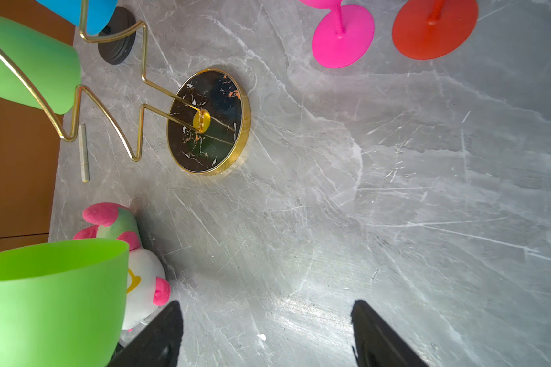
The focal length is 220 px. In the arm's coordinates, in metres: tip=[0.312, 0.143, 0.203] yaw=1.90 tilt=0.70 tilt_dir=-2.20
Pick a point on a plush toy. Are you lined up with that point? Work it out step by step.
Plush toy: at (148, 291)
Where the gripper would land if lowered straight down: (333, 244)
Offset right in the image ≈ -0.262 m
Offset up in the image ≈ -0.073 m
Image right, in the arm's axes = (cos(yaw), sin(yaw)) = (cos(1.90), sin(1.90)) = (-0.323, 0.946)
Image up, in the arm's axes = (-sin(yaw), cos(yaw)) = (-0.946, -0.323)
Move = offset right · image right + offset up · image up = -0.262 · (-0.323, 0.946) + (-0.073) · (-0.946, -0.323) = (0.154, -0.224) m
Goal = tip + move = (0.312, 0.143) + (0.154, -0.224) = (0.466, -0.081) m
Distance to move = √(0.154² + (-0.224)²) = 0.272 m
Lined up (within 0.02 m)? 0.272 ≥ 0.02, so no
